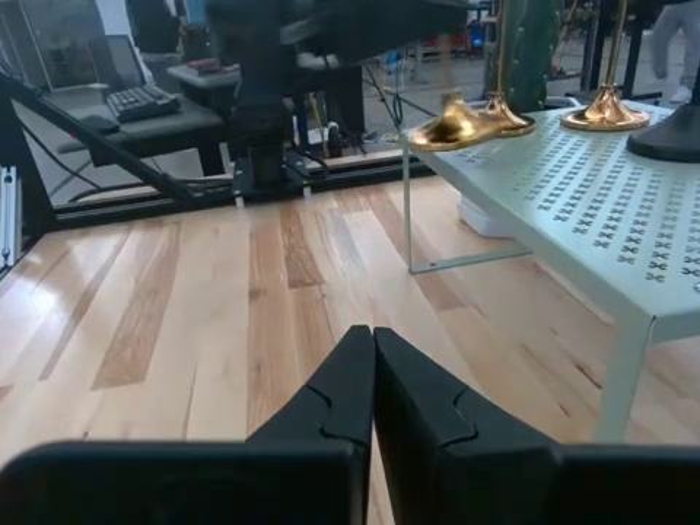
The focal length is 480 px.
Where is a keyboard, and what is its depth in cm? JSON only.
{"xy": [143, 102], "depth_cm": 119.0}
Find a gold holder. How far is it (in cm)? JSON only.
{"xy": [607, 115], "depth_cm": 38.2}
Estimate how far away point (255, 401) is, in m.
0.364
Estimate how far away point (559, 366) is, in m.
0.365
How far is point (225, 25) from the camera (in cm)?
39.6
